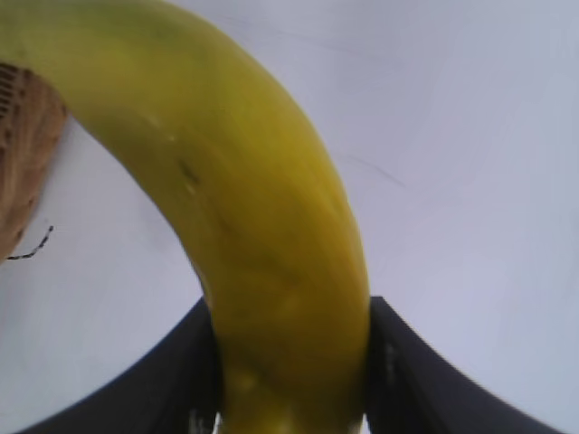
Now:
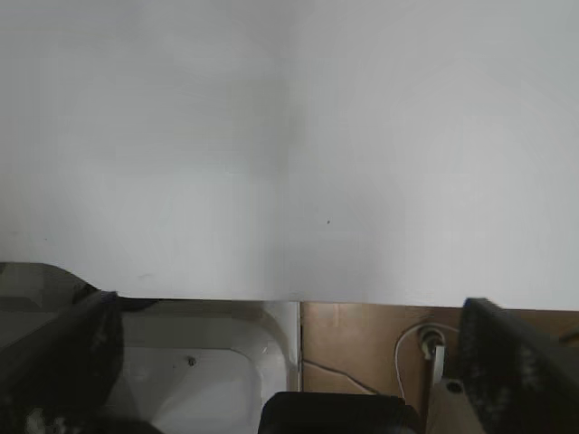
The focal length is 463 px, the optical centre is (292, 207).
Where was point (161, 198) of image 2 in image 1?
out of view
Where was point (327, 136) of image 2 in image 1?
out of view
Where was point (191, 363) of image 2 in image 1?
out of view
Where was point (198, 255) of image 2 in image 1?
out of view
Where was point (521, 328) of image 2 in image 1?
on the gripper
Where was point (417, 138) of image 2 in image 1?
out of view
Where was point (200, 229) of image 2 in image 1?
out of view
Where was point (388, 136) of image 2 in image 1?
out of view
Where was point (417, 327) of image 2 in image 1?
out of view
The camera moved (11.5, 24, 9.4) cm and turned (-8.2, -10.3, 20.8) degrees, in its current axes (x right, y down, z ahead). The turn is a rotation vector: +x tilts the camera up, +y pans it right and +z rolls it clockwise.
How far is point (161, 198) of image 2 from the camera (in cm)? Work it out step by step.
In image 1: out of view, so can't triangulate
Estimated depth: about 28.0 cm
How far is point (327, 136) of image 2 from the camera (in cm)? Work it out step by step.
In image 1: out of view, so can't triangulate
Estimated depth: about 26.7 cm
